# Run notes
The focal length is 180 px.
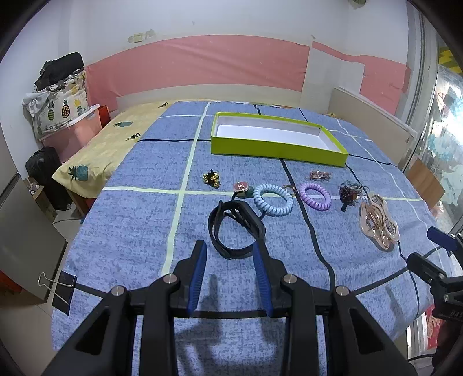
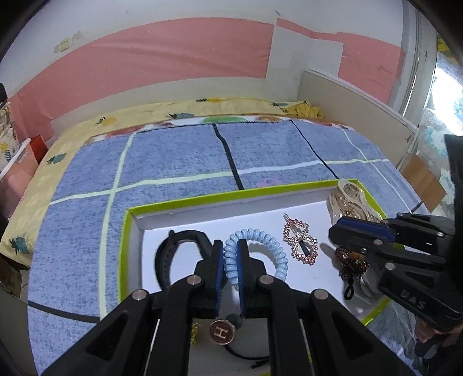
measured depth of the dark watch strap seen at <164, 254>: 0.132 m
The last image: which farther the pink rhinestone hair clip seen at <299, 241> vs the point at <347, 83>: The point at <347, 83>
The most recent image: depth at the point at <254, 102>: 1.145 m
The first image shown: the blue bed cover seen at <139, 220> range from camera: 0.197 m
